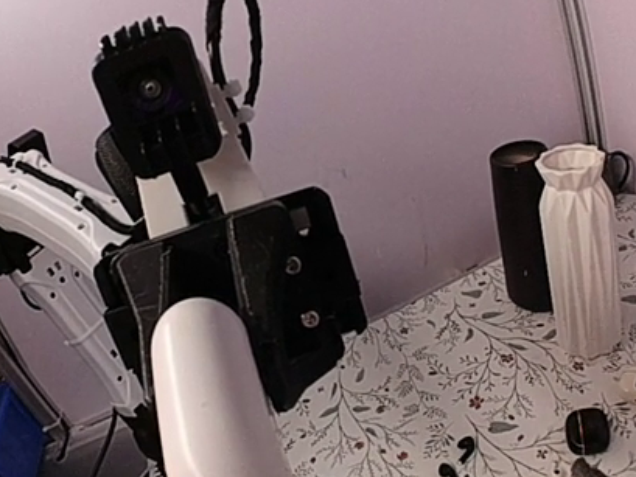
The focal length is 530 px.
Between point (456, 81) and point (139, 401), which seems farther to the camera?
point (456, 81)

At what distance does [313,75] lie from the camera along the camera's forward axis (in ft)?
2.27

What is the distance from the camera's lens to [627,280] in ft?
2.06

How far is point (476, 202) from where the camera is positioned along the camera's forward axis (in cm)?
83.0

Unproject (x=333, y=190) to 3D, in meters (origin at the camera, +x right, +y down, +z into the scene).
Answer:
(0.022, -0.069, 0.761)

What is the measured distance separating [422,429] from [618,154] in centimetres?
56.6

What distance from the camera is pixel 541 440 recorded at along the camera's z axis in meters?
0.48

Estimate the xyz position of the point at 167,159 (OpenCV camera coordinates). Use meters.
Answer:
(-0.054, -0.028, 0.183)

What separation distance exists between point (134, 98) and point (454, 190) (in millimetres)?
701

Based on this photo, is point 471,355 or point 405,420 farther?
point 471,355

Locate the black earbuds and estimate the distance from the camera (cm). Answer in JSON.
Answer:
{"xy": [465, 446], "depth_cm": 51.5}

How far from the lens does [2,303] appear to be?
688 mm

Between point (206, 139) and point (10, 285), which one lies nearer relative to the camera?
point (206, 139)

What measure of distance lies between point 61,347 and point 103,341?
1.012 feet

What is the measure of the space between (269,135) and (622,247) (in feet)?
1.75

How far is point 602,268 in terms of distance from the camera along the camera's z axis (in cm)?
48.7

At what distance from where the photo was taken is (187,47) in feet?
0.54

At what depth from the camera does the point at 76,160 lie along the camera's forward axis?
0.65m
